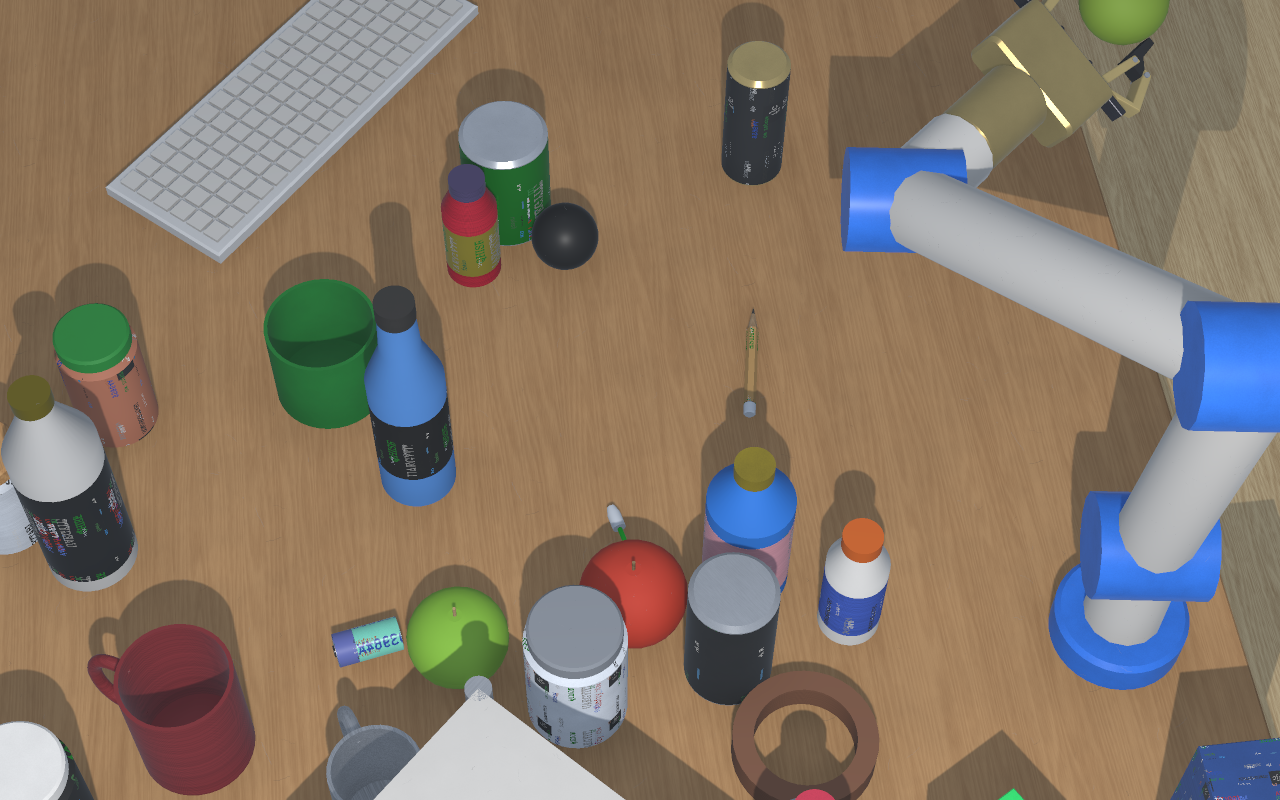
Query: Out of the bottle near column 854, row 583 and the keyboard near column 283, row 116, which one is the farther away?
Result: the keyboard
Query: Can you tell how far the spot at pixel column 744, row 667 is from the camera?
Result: 5.1 ft
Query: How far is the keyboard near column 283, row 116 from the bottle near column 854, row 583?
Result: 2.3 ft
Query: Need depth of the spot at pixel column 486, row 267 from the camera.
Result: 5.9 ft
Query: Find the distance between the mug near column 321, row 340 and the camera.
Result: 5.9 ft
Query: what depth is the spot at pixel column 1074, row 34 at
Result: 9.3 ft
